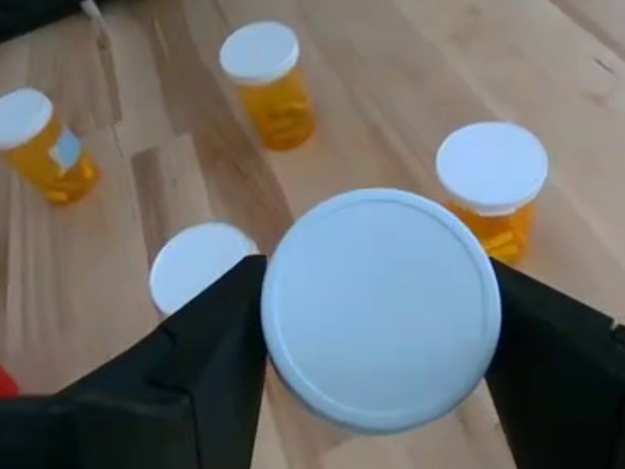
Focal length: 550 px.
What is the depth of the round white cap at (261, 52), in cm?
31.0
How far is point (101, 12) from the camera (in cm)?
50.7
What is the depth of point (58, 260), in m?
0.334
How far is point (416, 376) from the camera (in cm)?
7.7
